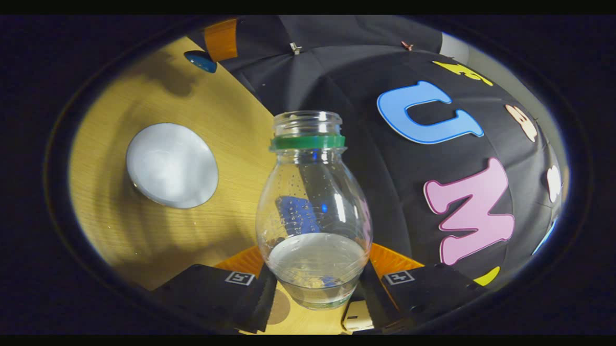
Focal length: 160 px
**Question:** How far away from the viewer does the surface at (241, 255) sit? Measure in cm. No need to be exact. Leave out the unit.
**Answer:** 10

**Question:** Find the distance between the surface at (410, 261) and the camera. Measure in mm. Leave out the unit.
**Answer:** 75

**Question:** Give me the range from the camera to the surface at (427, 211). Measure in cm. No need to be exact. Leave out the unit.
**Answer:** 33

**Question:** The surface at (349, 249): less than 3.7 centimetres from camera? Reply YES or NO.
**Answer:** NO.

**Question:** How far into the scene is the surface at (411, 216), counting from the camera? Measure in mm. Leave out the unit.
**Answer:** 348

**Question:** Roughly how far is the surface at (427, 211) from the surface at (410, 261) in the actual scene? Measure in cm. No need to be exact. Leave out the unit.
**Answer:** 36

